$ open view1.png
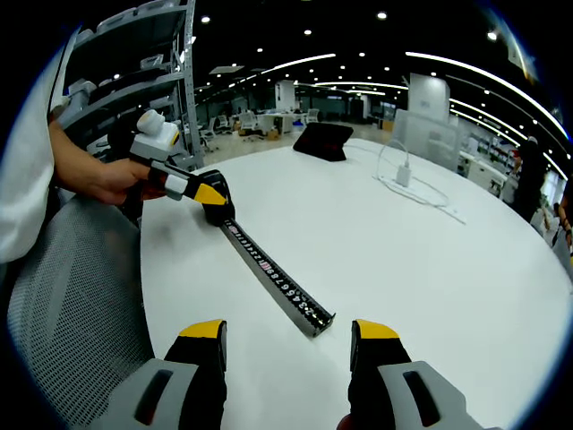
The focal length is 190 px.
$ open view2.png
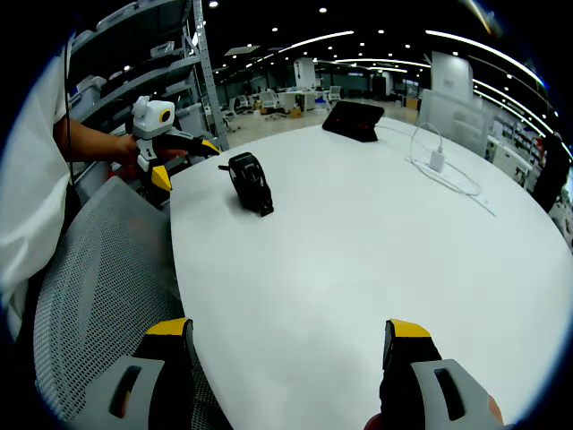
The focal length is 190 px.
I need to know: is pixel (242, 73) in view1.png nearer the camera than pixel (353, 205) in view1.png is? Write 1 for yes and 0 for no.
0
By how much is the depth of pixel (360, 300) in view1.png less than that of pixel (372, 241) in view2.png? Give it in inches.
2.2 inches
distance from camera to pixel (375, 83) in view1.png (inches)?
roughly 157.7 inches
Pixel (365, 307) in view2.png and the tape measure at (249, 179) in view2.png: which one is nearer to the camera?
pixel (365, 307) in view2.png
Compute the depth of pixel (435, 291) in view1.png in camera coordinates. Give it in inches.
roughly 6.8 inches
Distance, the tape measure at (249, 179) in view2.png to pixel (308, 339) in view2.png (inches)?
roughly 9.4 inches
